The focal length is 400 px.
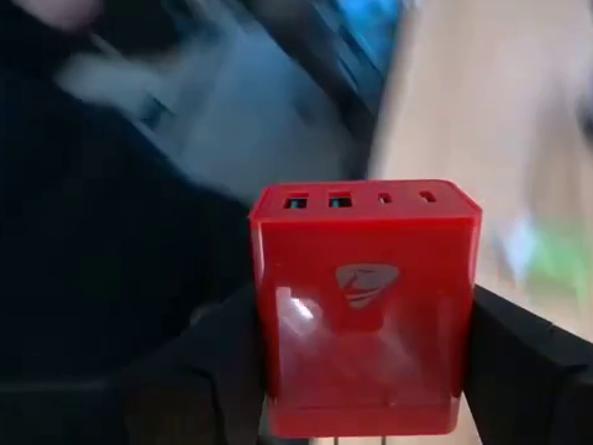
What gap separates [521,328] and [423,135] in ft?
0.782

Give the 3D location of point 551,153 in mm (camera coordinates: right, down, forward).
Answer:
(158, -43, 235)

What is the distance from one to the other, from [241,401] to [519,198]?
0.220 metres

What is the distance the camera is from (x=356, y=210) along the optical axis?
0.080m

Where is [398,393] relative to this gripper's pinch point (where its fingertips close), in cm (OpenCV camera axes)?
(0.4, 1.9, -2.2)

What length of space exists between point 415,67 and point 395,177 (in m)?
0.107

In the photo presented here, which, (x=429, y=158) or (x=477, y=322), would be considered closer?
(x=477, y=322)

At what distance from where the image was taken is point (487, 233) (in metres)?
0.234

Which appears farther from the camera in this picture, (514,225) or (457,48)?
(457,48)

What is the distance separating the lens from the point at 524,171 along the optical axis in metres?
0.239

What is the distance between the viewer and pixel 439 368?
0.083m

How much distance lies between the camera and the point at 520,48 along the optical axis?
0.919 ft

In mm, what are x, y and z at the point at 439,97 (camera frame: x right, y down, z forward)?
(109, -96, 298)

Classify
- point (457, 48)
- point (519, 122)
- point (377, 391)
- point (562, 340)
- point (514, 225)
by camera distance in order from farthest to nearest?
point (457, 48)
point (519, 122)
point (514, 225)
point (377, 391)
point (562, 340)

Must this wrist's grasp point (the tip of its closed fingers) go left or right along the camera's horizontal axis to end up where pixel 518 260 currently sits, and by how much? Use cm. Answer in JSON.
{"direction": "right", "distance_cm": 10.8}

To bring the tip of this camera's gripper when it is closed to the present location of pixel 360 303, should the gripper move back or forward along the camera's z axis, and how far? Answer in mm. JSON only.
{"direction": "back", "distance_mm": 28}

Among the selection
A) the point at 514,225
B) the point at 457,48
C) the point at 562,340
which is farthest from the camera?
the point at 457,48

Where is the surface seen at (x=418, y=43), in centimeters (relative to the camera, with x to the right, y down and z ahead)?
(10.5, -15.3, 33.4)

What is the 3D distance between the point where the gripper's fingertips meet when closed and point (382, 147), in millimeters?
215

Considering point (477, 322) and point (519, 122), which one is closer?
point (477, 322)

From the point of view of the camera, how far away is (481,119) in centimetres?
27.0

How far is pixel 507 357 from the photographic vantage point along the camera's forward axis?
0.234 ft

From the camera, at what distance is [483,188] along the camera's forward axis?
24.7 centimetres

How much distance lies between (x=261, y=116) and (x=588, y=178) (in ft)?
3.718

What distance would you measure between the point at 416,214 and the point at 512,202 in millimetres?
192

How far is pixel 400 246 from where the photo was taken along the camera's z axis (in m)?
0.076

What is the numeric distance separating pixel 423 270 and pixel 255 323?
36 millimetres
